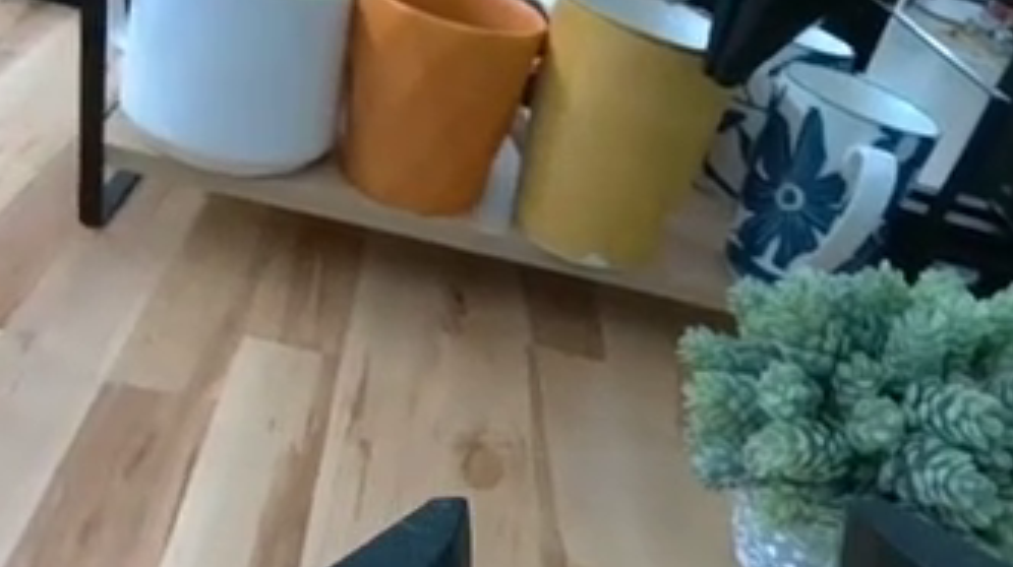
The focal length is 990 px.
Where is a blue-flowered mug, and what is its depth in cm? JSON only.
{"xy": [849, 138], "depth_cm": 47.2}
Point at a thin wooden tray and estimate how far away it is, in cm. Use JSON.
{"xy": [684, 275], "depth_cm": 52.6}
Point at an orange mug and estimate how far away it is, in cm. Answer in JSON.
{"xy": [447, 41], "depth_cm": 43.1}
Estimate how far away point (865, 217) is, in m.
0.482
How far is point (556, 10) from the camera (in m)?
0.464
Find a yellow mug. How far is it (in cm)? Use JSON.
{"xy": [630, 102], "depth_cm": 45.7}
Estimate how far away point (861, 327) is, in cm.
35.1
